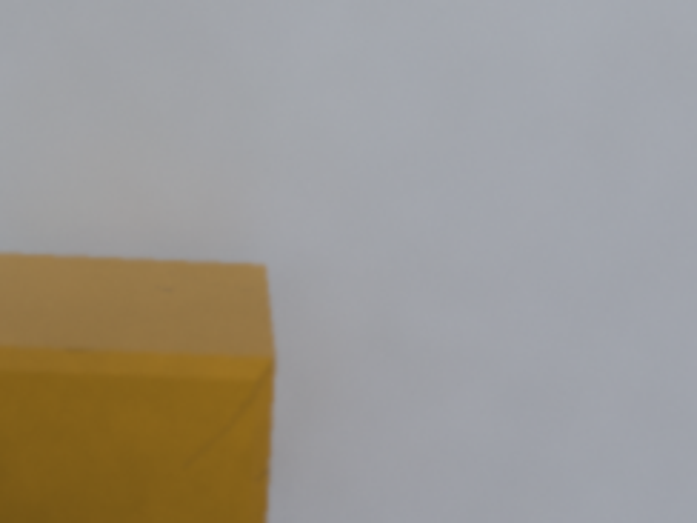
Q: The point at column 49, row 90 to the block seen at column 89, row 461, how far?
A: About 4.4 cm, straight-line.
Q: The block seen at column 89, row 461 is how far from the camera?
A: Maybe 9.8 cm.
Q: Say the depth of the point at column 678, row 184.
A: 13.5 cm.
